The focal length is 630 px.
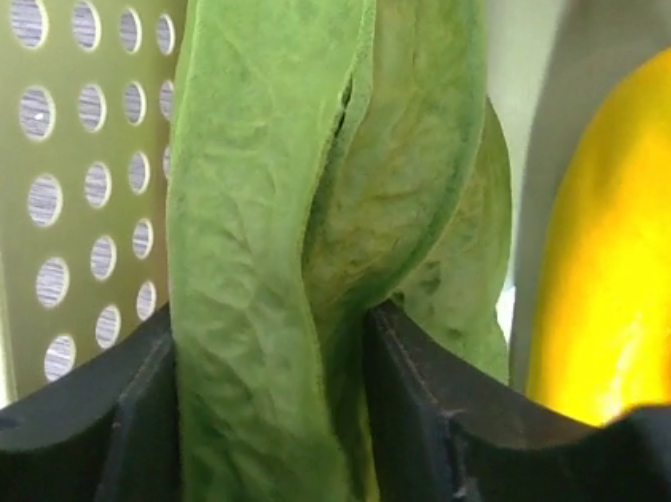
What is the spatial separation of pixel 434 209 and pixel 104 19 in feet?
0.233

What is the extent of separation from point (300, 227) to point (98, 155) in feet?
0.159

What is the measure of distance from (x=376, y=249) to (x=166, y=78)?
0.218 ft

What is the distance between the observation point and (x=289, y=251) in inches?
3.75

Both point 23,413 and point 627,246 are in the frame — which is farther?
point 627,246

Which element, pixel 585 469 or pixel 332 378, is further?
pixel 332 378

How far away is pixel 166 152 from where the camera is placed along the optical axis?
5.57 inches

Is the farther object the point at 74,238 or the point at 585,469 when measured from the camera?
the point at 74,238

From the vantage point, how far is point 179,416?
7.6cm

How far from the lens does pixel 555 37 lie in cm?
14.7

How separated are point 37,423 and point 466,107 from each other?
8.3cm

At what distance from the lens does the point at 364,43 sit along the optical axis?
98 mm

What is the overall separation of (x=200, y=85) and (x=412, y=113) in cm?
3.6

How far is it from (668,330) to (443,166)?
0.165ft

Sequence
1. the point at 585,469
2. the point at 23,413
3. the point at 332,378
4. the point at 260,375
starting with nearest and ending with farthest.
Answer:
the point at 585,469 < the point at 23,413 < the point at 260,375 < the point at 332,378

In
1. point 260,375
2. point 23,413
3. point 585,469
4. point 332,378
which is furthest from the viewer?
point 332,378

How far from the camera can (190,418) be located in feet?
0.252

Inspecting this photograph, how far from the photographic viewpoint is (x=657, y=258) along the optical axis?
112 mm

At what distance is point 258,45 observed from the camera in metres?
0.096

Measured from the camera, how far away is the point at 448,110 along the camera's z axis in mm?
109

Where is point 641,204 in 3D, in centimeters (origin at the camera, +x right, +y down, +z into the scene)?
(5.2, -0.8, 10.9)

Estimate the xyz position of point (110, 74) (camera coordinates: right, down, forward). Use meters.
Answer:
(-0.044, -0.035, 0.118)

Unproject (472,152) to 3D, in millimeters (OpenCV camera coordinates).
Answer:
(24, -17, 112)
